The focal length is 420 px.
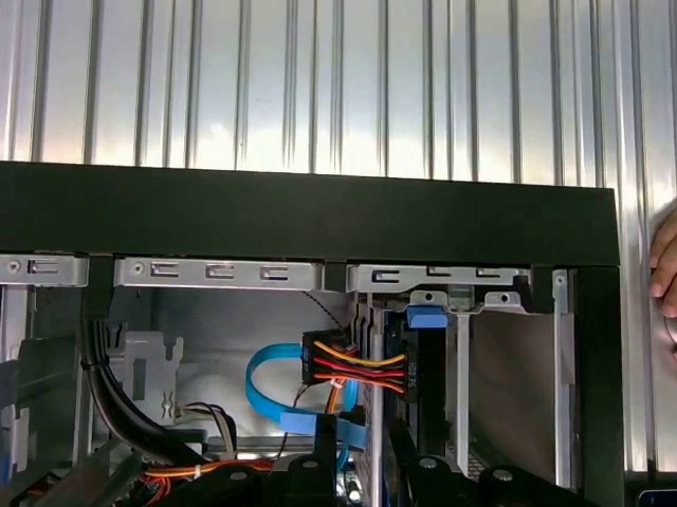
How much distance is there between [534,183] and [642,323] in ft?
0.521

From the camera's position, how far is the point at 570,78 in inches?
14.93

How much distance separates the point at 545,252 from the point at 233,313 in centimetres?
23.7

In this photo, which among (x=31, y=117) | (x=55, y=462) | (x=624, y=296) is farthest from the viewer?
(x=624, y=296)

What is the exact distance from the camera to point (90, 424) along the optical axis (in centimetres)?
22.3

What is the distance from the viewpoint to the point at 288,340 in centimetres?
33.6

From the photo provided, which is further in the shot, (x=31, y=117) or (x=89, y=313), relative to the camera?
(x=31, y=117)

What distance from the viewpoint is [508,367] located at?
0.850 ft

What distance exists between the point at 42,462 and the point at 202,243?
0.122 m

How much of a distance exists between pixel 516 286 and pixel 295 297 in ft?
0.622

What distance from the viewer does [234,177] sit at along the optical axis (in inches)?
6.68

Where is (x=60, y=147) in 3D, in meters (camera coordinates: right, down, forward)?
(-0.223, -0.090, 0.332)

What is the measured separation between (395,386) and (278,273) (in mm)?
74

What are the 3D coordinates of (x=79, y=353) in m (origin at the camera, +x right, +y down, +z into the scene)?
(-0.133, 0.049, 0.213)

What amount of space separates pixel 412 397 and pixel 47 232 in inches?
6.59

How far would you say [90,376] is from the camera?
19.4 centimetres

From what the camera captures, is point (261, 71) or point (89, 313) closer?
point (89, 313)

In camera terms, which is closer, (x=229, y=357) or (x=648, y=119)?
(x=229, y=357)

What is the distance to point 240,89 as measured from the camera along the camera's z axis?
0.349m

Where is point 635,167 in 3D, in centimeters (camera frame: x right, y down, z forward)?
(27.0, -8.4, 37.8)

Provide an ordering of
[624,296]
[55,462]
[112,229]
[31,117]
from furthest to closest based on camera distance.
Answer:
[624,296]
[31,117]
[55,462]
[112,229]

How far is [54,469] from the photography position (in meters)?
0.191

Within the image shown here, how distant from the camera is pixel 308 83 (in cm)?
35.5
